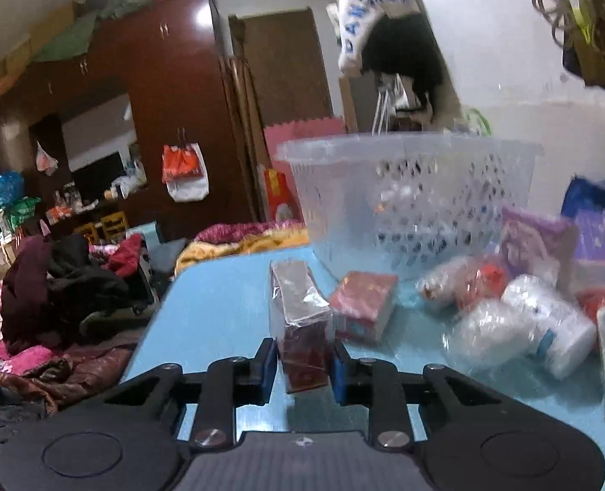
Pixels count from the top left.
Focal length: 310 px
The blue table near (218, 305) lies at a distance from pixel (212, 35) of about 2.45 meters.
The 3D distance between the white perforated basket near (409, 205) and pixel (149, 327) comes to 0.25 meters.
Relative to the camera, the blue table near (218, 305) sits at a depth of 0.28 meters.
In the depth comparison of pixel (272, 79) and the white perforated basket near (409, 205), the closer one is the white perforated basket near (409, 205).
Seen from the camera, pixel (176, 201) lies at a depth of 2.32 meters.
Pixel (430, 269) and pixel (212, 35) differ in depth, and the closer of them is pixel (430, 269).
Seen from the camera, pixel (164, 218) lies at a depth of 2.35 meters.
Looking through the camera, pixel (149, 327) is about 0.25 meters away.
